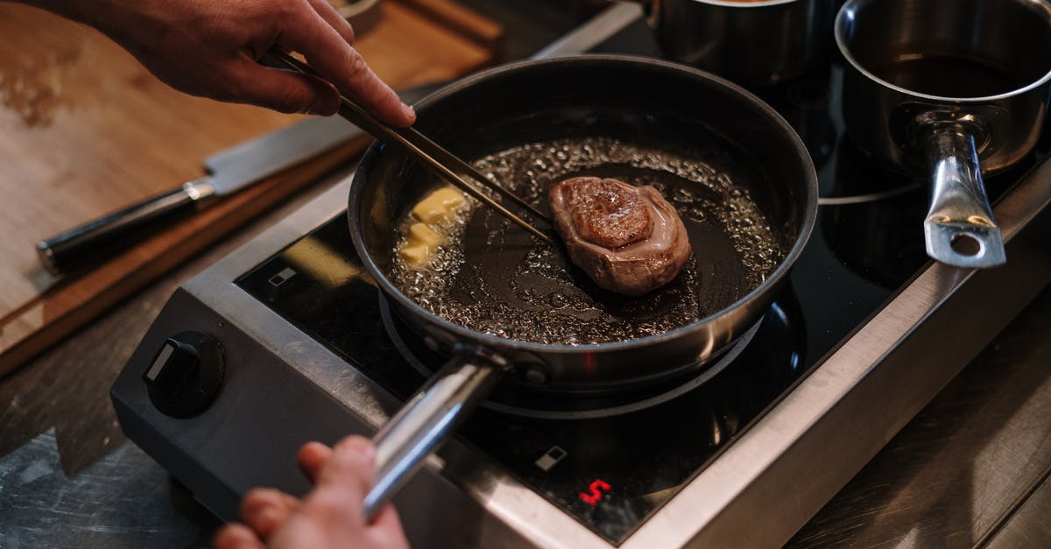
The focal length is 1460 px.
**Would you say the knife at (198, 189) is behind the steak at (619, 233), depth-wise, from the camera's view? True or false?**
true

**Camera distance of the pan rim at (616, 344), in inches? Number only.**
30.1

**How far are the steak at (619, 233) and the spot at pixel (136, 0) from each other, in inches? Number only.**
12.4

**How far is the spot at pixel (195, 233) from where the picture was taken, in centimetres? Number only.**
110.1

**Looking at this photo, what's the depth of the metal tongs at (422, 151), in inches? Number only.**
35.1

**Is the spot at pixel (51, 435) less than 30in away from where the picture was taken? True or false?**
false

